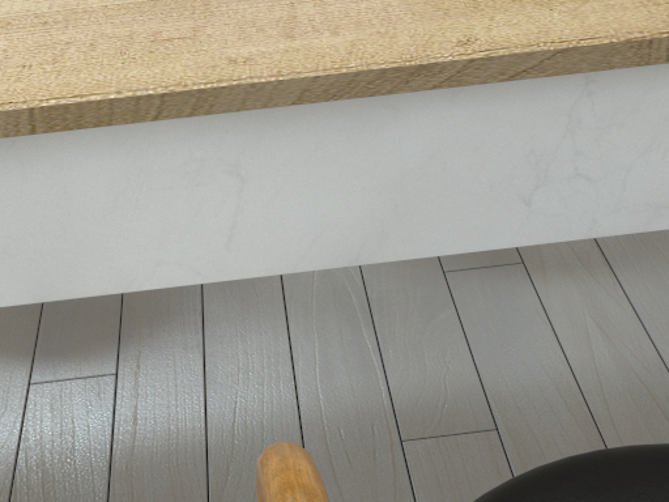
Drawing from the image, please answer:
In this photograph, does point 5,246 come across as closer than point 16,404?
Yes

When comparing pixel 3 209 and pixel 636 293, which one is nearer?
pixel 3 209

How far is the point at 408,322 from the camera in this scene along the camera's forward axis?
5.90ft

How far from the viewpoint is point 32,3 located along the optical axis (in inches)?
34.0

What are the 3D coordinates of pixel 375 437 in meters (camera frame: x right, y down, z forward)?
(0.05, 0.25, 1.60)

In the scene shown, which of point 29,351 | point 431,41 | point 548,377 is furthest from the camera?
point 29,351

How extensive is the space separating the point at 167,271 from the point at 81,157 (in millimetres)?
114

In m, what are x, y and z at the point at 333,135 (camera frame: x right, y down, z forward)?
(0.00, -0.08, 0.81)

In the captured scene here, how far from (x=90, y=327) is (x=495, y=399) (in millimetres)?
642

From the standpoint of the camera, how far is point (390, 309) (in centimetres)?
183

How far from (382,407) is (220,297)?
368 mm

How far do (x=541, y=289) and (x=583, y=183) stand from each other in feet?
3.28

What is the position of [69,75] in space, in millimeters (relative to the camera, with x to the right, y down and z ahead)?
(-175, -116, 753)

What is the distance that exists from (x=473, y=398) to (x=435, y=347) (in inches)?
4.8

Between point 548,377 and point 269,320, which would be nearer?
point 548,377

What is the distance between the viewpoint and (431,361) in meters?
1.72

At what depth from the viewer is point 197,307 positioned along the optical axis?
186 cm

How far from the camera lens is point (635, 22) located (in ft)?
2.50

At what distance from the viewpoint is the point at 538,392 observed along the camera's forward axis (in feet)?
5.42

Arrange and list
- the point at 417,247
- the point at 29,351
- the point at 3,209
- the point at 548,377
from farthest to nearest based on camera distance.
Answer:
the point at 29,351 > the point at 548,377 > the point at 417,247 > the point at 3,209

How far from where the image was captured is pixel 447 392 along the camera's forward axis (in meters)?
1.66

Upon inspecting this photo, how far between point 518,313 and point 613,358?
0.17 m

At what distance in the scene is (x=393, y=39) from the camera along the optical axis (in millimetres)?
765
